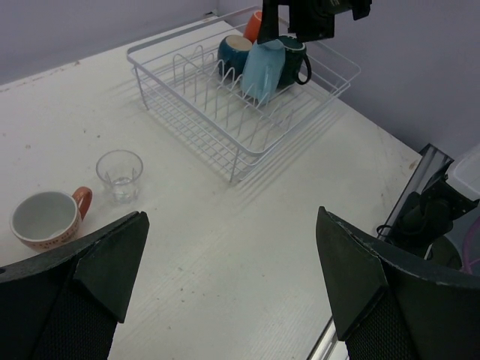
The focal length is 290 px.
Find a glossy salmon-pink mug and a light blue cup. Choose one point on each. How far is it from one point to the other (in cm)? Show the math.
Glossy salmon-pink mug: pixel (46, 221), depth ≈ 37.0 cm
Light blue cup: pixel (265, 60), depth ≈ 57.5 cm
Difference in the image plane ≈ 41.5 cm
Depth difference = 57.5 - 37.0 = 20.5 cm
Distance = sqrt(difference in the image plane^2 + depth difference^2) = sqrt(41.5^2 + 20.5^2) = 46.3 cm
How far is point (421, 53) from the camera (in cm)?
64.8
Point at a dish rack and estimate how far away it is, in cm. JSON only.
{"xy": [163, 73], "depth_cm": 65.9}
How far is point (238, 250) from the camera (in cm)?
46.1
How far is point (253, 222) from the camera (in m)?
0.50
